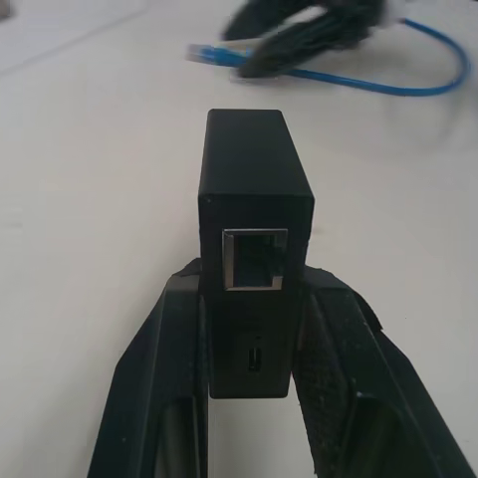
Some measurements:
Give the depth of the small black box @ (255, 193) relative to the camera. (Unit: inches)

3 inches.

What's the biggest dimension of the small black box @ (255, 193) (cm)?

7 centimetres.

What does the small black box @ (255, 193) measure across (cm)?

2 centimetres.

